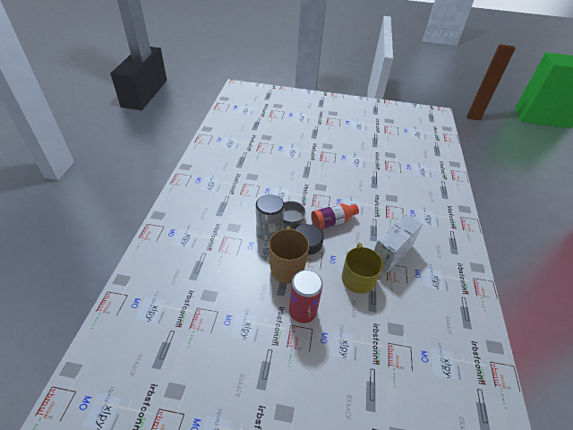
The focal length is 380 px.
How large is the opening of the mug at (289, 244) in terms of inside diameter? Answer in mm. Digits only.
91
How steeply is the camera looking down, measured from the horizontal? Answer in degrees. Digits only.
47
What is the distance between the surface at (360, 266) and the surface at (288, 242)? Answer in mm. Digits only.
196
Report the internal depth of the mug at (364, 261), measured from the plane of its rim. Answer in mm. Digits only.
65
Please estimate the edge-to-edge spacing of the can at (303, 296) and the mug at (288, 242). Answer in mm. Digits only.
42
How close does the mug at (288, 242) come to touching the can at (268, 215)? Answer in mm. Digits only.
27
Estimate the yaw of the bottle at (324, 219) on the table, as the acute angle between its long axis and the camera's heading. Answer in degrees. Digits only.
65
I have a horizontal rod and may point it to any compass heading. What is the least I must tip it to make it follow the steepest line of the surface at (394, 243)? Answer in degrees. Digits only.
0
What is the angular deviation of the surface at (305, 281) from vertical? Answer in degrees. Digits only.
90
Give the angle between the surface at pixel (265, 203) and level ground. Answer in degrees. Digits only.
0
